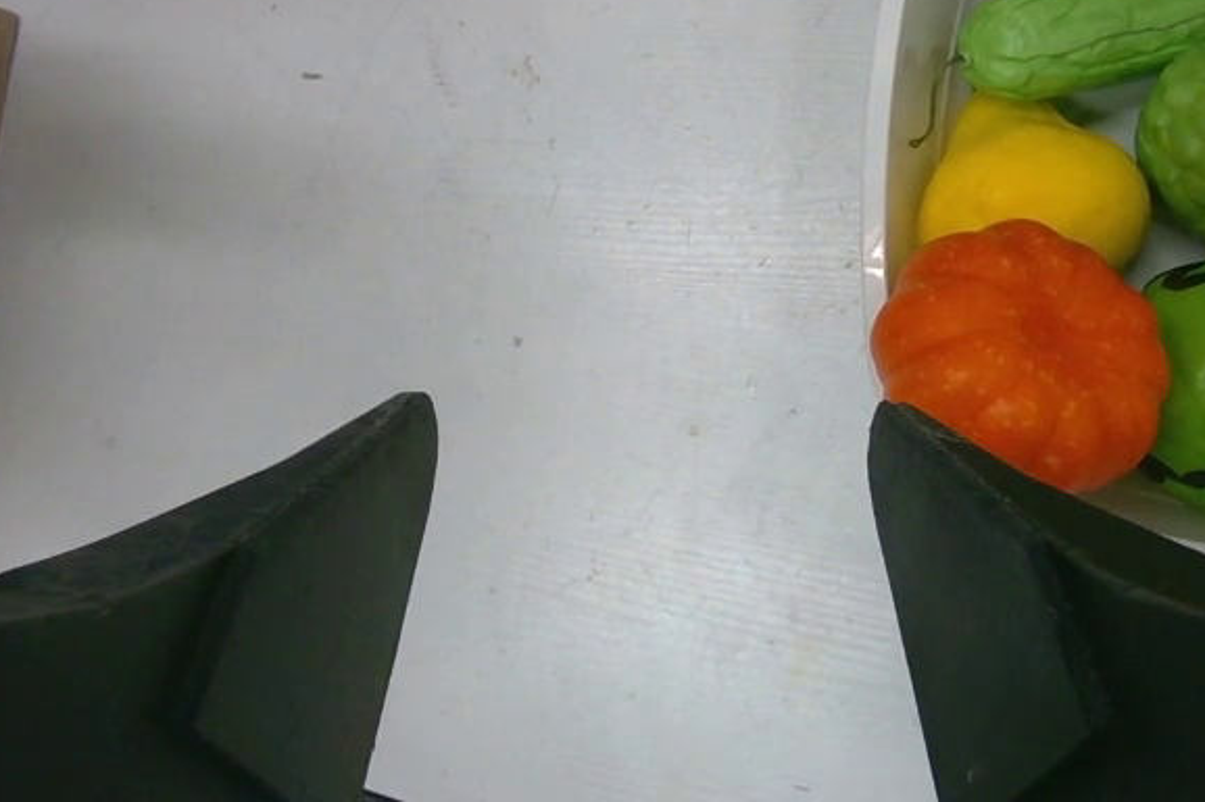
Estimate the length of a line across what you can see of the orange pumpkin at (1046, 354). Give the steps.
Actual size ≈ 7.8 cm
Edge pixels: (901, 275), (1159, 415)
Size in pixels = √((1159 - 901)² + (415 - 275)²) = 294 px
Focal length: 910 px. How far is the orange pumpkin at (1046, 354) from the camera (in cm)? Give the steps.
Distance = focal length · actual size / size in pixels = 910 · 7.8 / 294 = 24.1 cm
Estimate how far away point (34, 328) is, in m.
0.524
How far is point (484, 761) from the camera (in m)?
0.412
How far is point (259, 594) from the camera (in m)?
0.084
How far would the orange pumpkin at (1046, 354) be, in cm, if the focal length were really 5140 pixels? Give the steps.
Distance = focal length · actual size / size in pixels = 5140 · 7.8 / 294 = 136.4 cm
